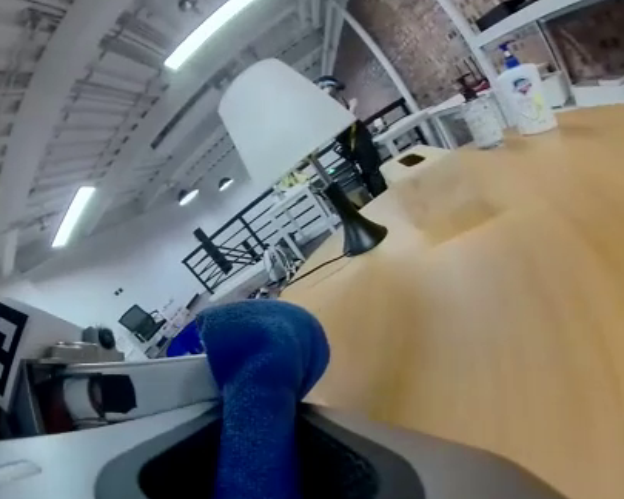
**When you look at this photo, can you tell me which of the two, the point at 375,168 or the cloth at 247,475, is positioned farther away from the camera that took it?**
The point at 375,168.

**Where along the depth axis is the point at 341,284, counting from the camera (mm)?**
393 mm.

**What distance is the point at 94,481 from the camera at (mm)?**
22 mm.

**Seen from the camera, which is farther off, the point at 181,211 or the point at 421,237?**
The point at 181,211.

**please estimate depth for the point at 433,117
Report lengths in mm.**
1786 mm.

